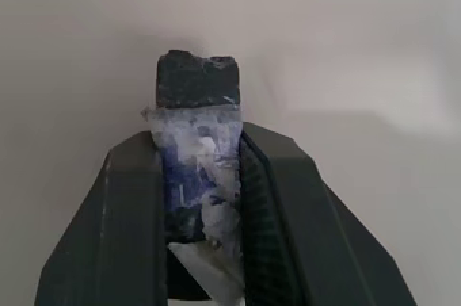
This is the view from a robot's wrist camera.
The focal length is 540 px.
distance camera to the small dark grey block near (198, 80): 90 mm
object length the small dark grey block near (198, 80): 14 mm
